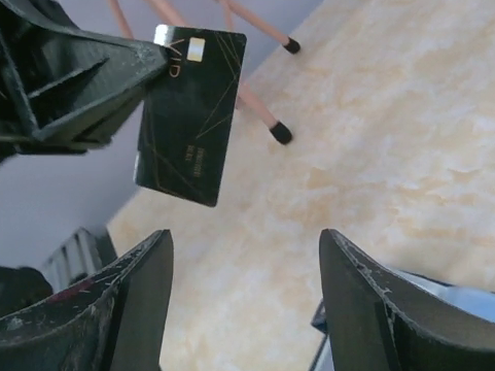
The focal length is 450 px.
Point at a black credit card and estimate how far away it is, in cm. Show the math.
Location: (189, 101)
Edge pixels: (175, 196), (202, 29)
Span in pixels = sqrt((202 - 175)^2 + (196 - 29)^2) = 169 px
Real span: about 8.4 cm
Depth = focal length * real span / span in pixels = 450 * 8.4 / 169 = 22.4 cm
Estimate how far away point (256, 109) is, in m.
0.533
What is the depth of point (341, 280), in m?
0.115
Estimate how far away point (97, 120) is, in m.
0.241
